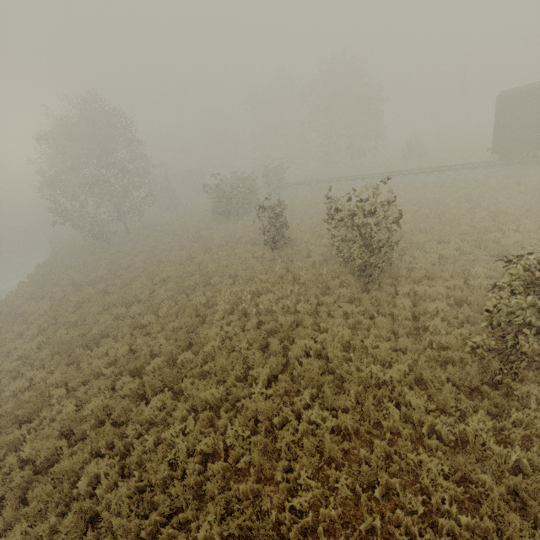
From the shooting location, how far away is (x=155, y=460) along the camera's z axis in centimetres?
621

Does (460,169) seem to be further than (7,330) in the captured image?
Yes

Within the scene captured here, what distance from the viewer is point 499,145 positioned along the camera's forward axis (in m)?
19.2

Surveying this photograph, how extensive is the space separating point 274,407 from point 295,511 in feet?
6.77

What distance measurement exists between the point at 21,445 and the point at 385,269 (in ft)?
45.6

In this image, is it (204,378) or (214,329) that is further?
(214,329)

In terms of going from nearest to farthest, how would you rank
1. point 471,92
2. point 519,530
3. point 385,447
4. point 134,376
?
point 519,530
point 385,447
point 134,376
point 471,92

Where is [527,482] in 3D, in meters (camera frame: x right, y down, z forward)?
(3.97, 3.27, 4.16)

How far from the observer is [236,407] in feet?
24.2

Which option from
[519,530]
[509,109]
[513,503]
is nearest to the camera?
[519,530]

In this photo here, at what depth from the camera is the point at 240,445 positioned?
20.2ft

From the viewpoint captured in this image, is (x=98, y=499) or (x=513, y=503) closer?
(x=513, y=503)

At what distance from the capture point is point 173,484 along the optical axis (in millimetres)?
5973

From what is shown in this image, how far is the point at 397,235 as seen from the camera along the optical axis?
47.8 ft

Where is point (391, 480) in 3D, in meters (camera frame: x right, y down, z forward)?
(2.17, 3.78, 4.84)

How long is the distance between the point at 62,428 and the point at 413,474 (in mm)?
9437

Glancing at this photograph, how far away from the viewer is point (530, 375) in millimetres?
6070

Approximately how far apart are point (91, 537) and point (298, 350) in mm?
5979

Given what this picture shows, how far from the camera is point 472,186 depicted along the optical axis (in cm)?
1800

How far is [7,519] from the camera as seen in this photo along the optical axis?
5.83 meters

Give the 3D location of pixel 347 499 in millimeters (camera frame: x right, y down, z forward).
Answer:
(1432, 4249, 5008)

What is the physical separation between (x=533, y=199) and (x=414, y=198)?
19.6 feet
